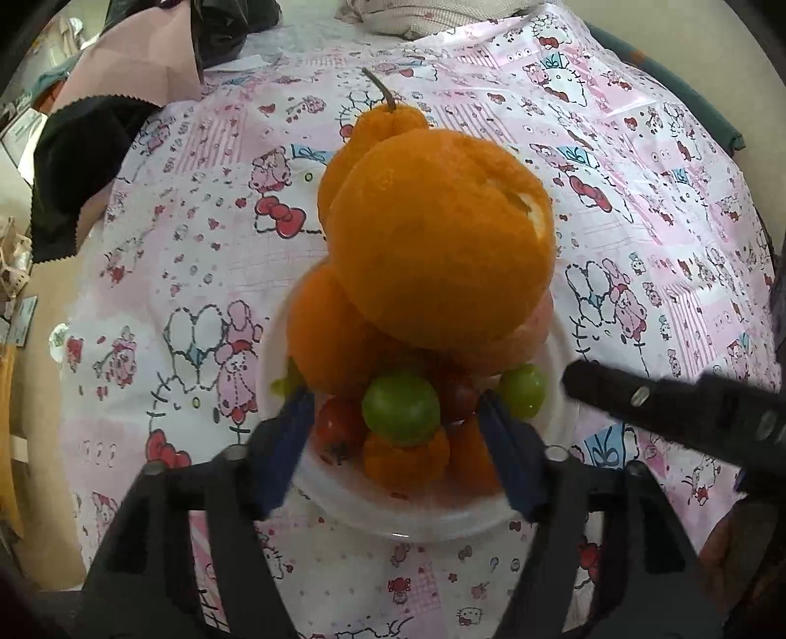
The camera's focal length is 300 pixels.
Suppose the image is mirrored across its vertical midline. Is the pink cartoon-print cloth at (203, 243) then left or right of centre?
A: left
B: right
B
Suppose the planner mirrors the frame horizontally. Which side, right or left, holds the pink cartoon-print cloth at (203, 243)?
A: right
B: left
A
